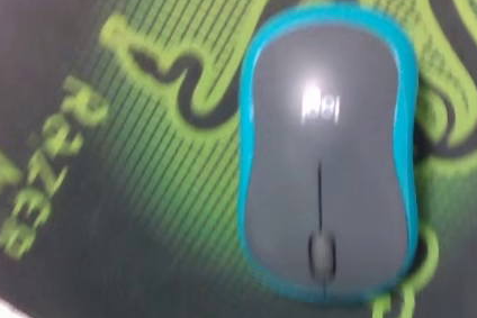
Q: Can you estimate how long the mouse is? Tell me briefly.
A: Best guess, 95 mm.
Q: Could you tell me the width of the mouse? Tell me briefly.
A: Just about 54 mm.
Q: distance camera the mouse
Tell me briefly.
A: Somewhere near 210 mm.
